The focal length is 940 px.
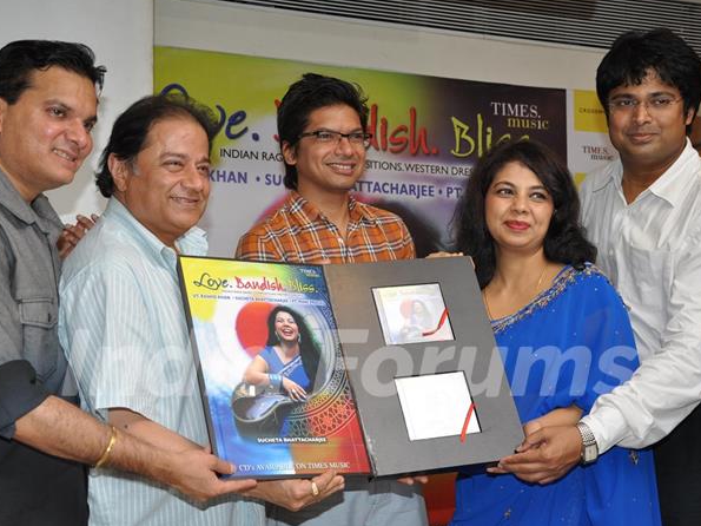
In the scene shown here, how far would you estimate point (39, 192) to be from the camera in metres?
2.38

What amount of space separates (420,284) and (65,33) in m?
2.11

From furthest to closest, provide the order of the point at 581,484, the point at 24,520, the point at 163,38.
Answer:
the point at 163,38
the point at 581,484
the point at 24,520

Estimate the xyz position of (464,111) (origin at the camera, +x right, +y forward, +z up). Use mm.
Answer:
(656, 5385, 868)

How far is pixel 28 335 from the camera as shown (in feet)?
6.89

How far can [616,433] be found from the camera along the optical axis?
2484 millimetres

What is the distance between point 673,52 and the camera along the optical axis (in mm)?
2993

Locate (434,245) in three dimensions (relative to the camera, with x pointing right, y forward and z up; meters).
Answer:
(0.47, 5.28, 0.10)

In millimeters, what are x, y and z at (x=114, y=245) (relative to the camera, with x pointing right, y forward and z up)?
(-550, 2191, 40)

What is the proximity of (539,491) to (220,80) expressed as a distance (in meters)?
3.02

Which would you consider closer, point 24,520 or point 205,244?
point 24,520

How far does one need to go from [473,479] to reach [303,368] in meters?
0.72

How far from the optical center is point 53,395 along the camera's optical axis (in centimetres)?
205

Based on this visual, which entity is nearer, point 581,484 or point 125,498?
point 125,498

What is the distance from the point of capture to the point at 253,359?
2210 millimetres

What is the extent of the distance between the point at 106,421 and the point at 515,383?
1110mm

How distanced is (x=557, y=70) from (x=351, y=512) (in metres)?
3.68

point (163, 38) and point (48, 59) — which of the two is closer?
point (48, 59)

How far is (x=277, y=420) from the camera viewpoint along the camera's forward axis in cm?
218

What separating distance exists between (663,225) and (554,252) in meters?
0.44

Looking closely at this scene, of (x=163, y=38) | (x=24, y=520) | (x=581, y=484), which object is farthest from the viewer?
(x=163, y=38)

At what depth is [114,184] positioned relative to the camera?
95.4 inches

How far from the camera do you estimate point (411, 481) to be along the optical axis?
2.45m
